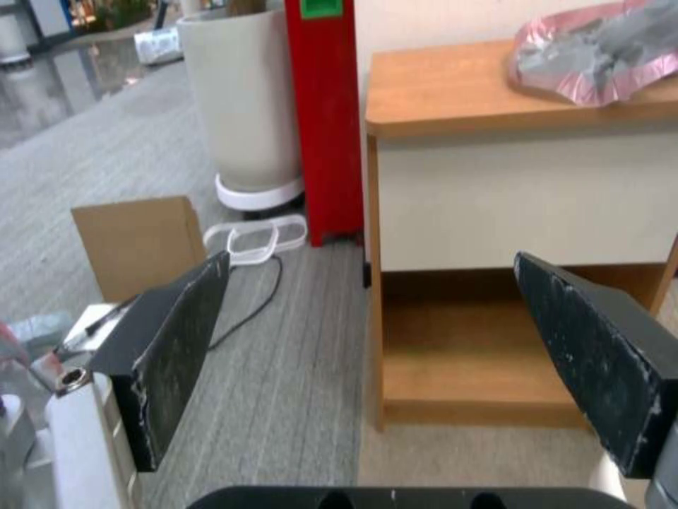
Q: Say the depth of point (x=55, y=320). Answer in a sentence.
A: Point (x=55, y=320) has a depth from the camera of 28.4 in.
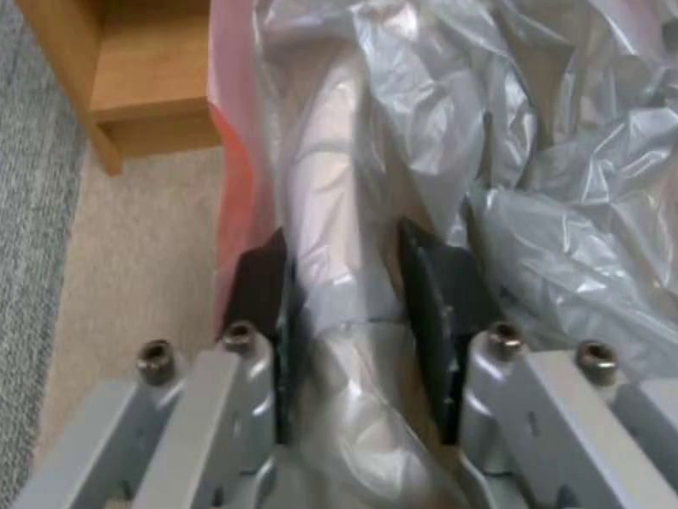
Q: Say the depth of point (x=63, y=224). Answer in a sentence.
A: Point (x=63, y=224) has a depth from the camera of 15.7 in.
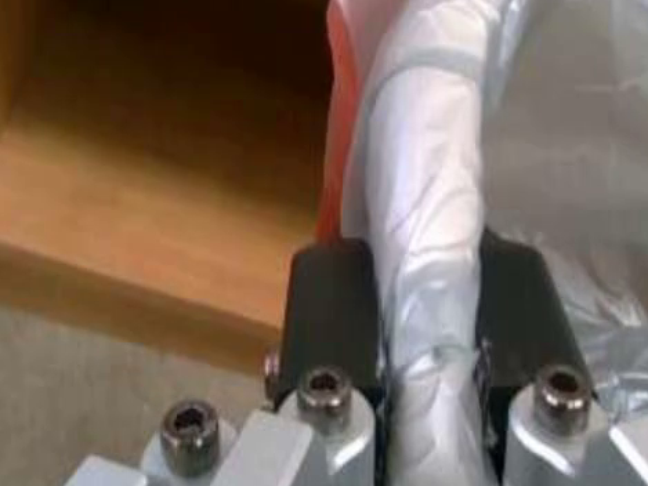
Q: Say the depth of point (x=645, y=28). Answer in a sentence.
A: Point (x=645, y=28) has a depth from the camera of 5.6 in.
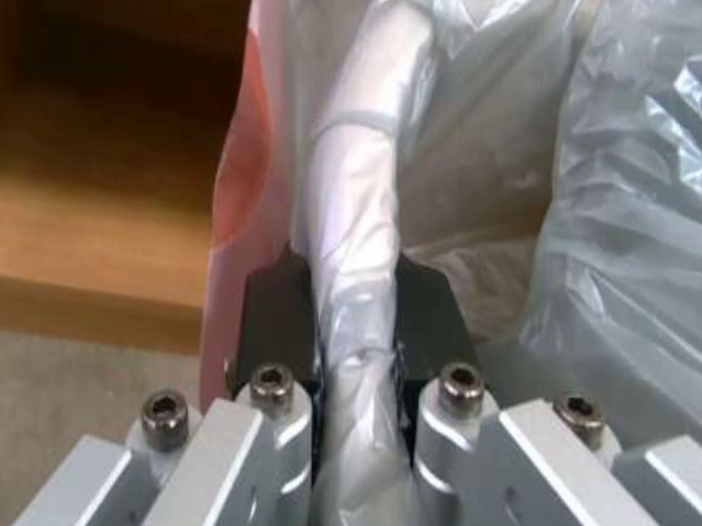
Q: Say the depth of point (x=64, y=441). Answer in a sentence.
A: Point (x=64, y=441) has a depth from the camera of 15.4 in.
